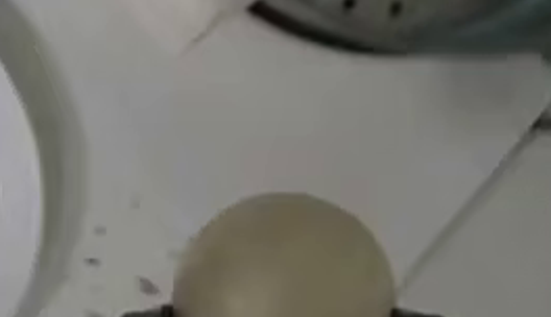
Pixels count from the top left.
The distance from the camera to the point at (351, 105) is 500 mm.
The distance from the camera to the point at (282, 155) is 491 mm.
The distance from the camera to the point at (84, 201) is 457 mm.
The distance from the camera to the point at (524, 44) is 281 mm.
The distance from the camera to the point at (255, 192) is 490 mm.
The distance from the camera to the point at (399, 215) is 525 mm.
